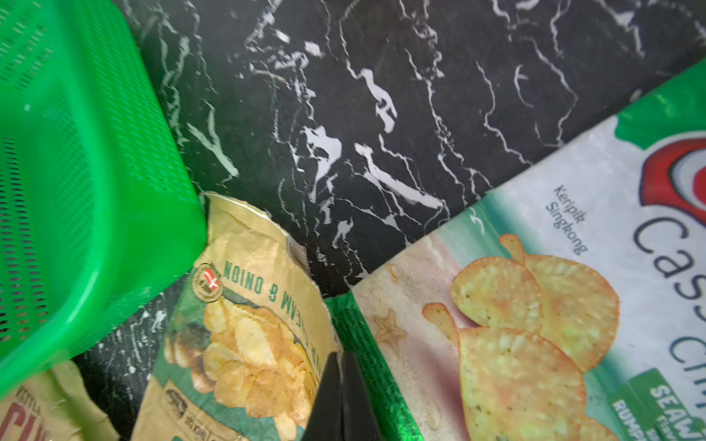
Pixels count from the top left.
The real-world distance between pixel column 372, row 160 and pixel column 335, row 55 is approximately 91 millimetres.
Measured from the camera, pixel column 372, row 160 is 182 millimetres away.
The segment joining pixel column 414, row 348 and pixel column 570, row 418 has a length of 78 millimetres.
